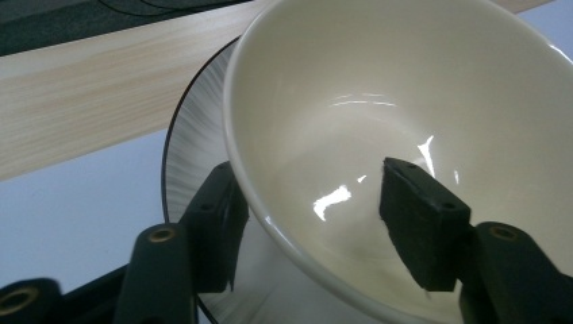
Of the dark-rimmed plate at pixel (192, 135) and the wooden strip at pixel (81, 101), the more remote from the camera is the wooden strip.
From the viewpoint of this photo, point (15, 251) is 12.1 cm away.
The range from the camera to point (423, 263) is 7.2 cm.
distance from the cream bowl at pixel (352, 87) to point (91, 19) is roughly 126.2 cm
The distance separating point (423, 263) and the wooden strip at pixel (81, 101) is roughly 20.3 cm.
